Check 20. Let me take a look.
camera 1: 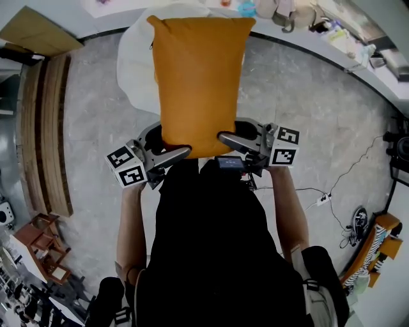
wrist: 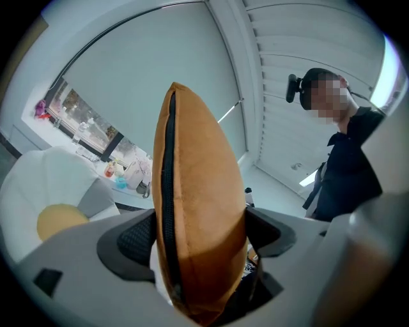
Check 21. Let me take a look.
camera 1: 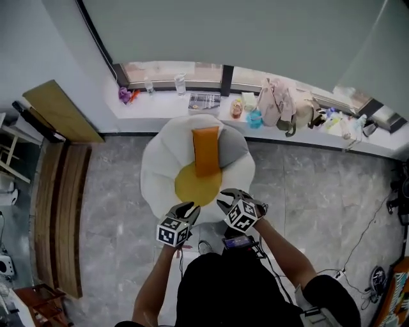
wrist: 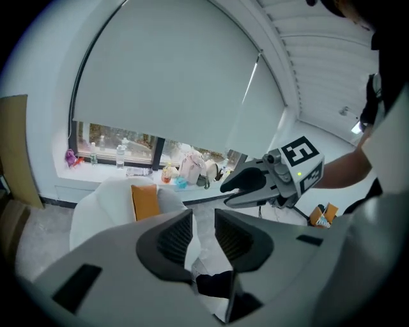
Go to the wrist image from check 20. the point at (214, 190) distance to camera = 0.08 meters
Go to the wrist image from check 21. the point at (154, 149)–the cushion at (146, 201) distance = 0.56 meters
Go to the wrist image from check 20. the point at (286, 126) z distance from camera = 1.54 meters
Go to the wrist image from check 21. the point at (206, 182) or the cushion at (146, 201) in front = The cushion at (146, 201)
